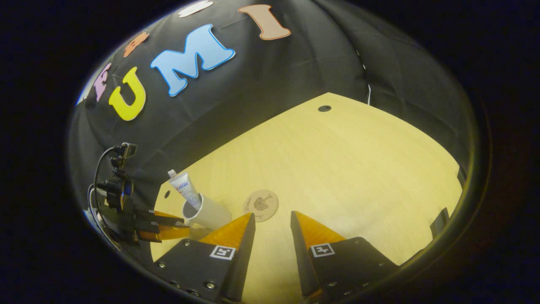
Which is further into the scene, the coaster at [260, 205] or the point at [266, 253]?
The coaster at [260, 205].
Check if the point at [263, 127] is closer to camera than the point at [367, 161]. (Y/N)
N.
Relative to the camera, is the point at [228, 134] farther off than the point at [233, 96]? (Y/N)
Y.
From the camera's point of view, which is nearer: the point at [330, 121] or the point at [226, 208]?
The point at [226, 208].
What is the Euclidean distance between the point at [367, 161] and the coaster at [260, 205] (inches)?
~11.0 inches.
